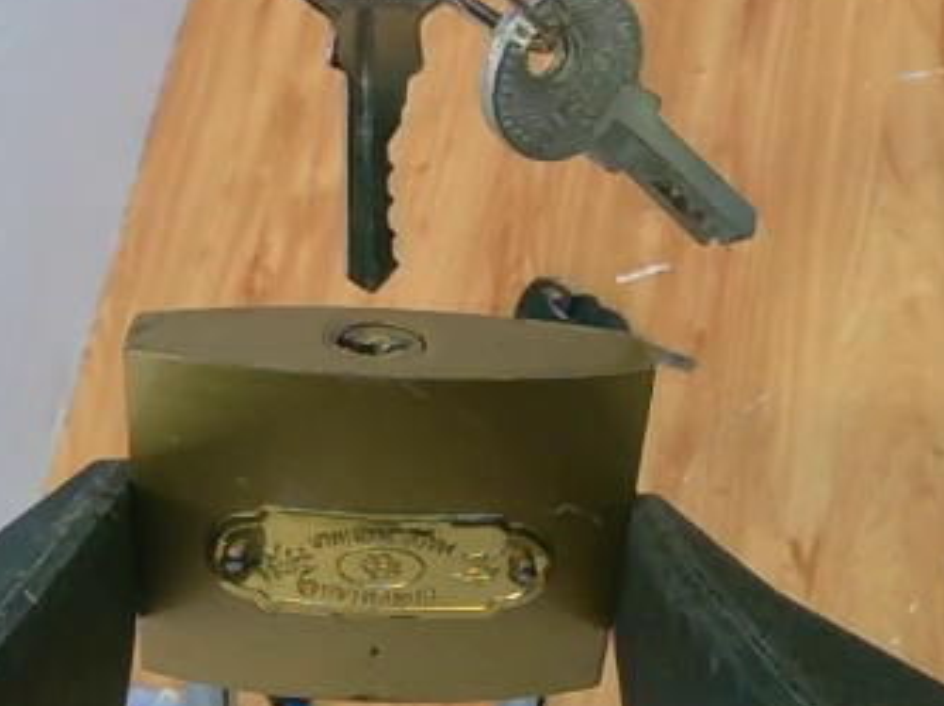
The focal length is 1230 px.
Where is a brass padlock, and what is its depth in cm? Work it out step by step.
Pixel: (388, 456)
Opposite edges: (137, 504), (628, 504)
Size in the image = 628 - 137 = 491 px
Actual size: about 5.3 cm
Distance = focal length * actual size / size in the image = 1230 * 5.3 / 491 = 13.3 cm
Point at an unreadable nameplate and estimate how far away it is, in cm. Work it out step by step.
Pixel: (303, 560)
Opposite edges: (212, 558), (545, 572)
Size in the image = sqrt((545 - 212)^2 + (572 - 558)^2) = 333 px
Actual size: about 3.6 cm
Distance = focal length * actual size / size in the image = 1230 * 3.6 / 333 = 13.3 cm
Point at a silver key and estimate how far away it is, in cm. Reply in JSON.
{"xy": [580, 108], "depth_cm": 13.0}
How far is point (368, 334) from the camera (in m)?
0.14
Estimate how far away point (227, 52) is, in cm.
84.7
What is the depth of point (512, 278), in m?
0.62
